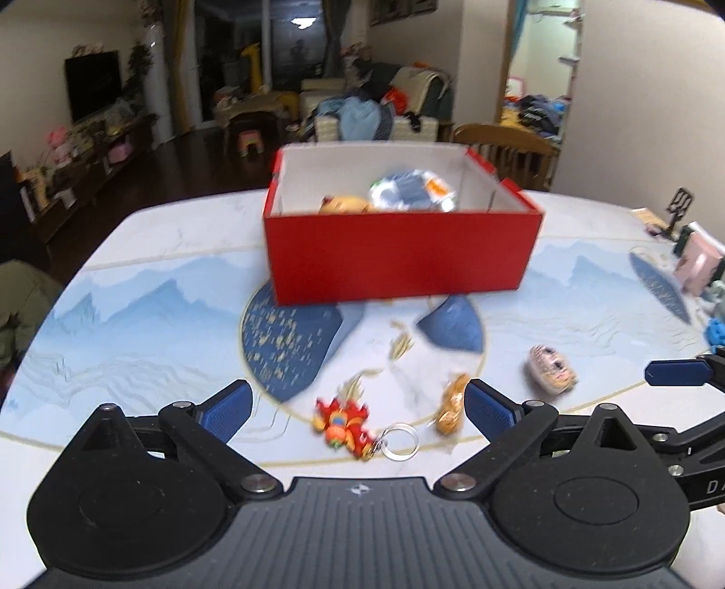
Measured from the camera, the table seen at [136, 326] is three hundred nineteen millimetres away.
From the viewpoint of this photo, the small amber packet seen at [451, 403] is two hundred forty-nine millimetres away.
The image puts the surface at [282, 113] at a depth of two thousand nine hundred seventy-five millimetres.
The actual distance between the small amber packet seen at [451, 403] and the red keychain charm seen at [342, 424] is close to eighty-five millimetres.
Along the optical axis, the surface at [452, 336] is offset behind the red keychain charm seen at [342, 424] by eighty-six millimetres.
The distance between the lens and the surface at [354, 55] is three thousand six hundred three millimetres.
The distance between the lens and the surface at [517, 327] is three hundred thirty-four millimetres.
